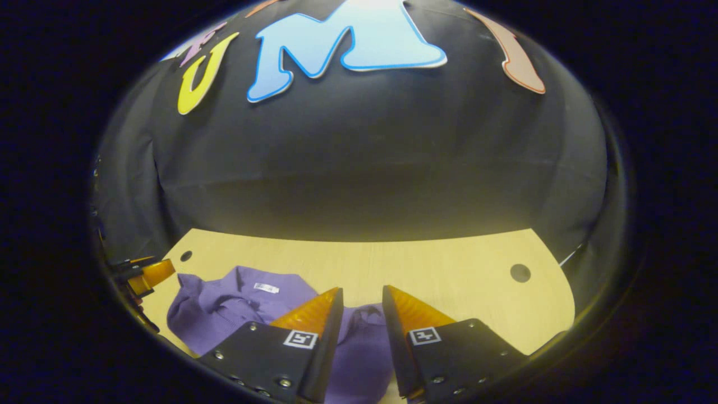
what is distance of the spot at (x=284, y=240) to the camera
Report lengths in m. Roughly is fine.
0.41 m
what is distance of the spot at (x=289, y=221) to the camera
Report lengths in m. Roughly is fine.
0.39 m
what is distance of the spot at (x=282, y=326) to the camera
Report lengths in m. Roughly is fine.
0.07 m
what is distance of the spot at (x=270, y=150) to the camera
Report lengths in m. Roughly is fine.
0.30 m
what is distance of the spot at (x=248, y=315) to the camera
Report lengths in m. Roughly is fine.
0.21 m
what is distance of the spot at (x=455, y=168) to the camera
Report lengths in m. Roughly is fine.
0.27 m
